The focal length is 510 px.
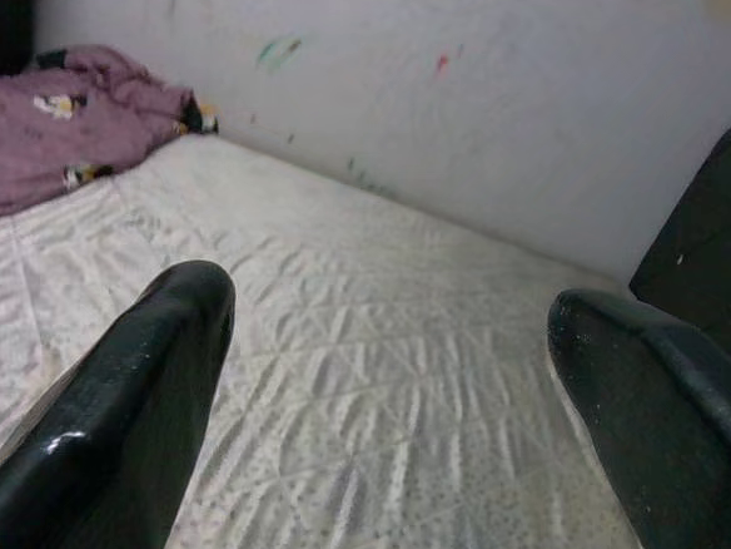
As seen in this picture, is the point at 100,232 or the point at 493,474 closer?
the point at 493,474

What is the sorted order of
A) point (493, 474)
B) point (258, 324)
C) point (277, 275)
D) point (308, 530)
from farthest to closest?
point (277, 275), point (258, 324), point (493, 474), point (308, 530)

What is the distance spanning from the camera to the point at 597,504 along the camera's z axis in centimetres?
66.4

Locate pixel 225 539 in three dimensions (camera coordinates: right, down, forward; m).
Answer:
(-0.129, 0.244, 0.472)

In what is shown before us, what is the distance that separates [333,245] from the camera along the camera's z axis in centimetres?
105.2

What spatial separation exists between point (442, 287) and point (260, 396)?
51.4 centimetres

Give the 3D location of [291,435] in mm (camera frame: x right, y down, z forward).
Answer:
(-87, 188, 598)

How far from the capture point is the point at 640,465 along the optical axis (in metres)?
0.07

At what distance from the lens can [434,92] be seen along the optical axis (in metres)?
1.28

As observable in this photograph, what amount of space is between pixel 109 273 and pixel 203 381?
2.465 ft

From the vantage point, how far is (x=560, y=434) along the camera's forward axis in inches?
29.94

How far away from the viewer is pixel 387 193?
1.41 meters

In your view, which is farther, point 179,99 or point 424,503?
point 179,99

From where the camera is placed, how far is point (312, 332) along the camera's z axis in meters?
0.78

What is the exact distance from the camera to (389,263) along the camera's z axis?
1.06 metres

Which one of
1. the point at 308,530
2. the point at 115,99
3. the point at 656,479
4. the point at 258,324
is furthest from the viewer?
the point at 115,99

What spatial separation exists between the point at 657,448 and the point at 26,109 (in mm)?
1318

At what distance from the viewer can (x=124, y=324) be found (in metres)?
0.07

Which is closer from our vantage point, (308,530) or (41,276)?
(308,530)

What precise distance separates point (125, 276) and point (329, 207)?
559 mm

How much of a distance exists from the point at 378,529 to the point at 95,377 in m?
0.53

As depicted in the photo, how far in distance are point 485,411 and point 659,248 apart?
824 mm

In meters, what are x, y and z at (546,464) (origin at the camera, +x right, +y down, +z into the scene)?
(0.247, 0.259, 0.697)
